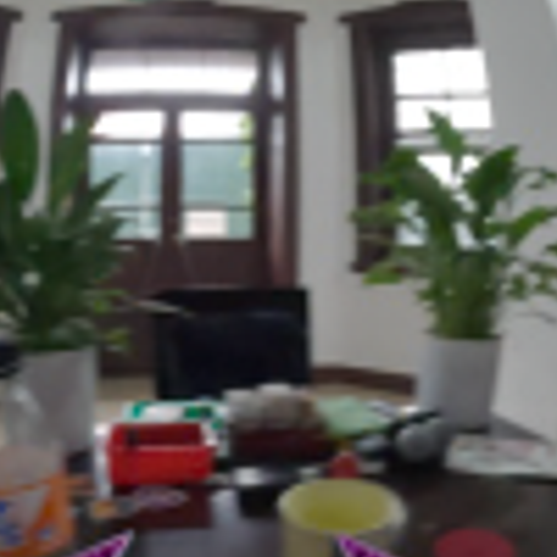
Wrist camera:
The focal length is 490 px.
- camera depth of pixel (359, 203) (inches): 151
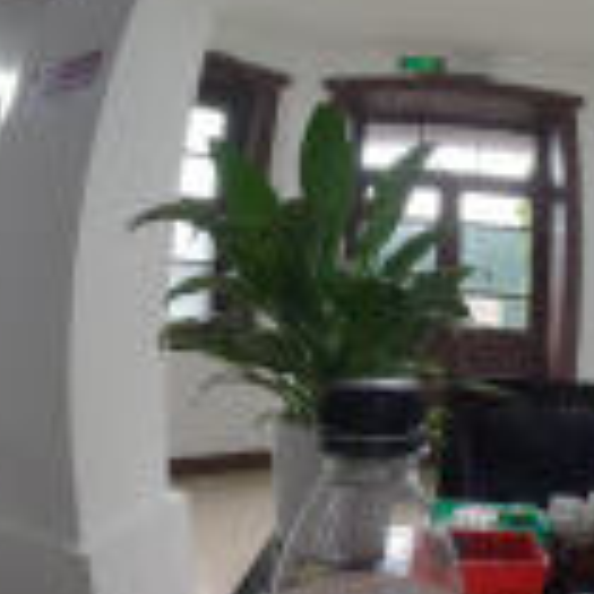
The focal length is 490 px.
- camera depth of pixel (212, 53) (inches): 138
